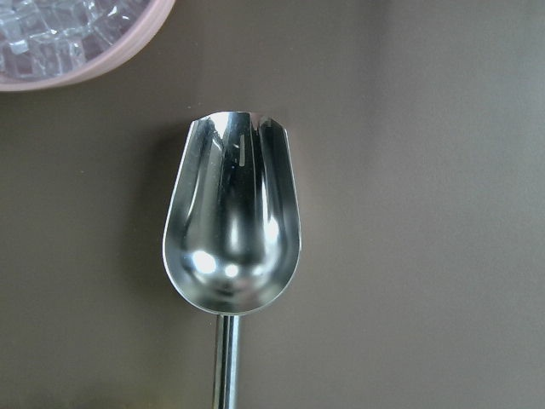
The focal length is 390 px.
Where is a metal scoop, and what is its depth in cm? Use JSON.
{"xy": [232, 239], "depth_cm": 29.7}
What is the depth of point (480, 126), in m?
0.304
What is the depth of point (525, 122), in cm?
30.3
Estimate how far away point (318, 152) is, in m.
0.309
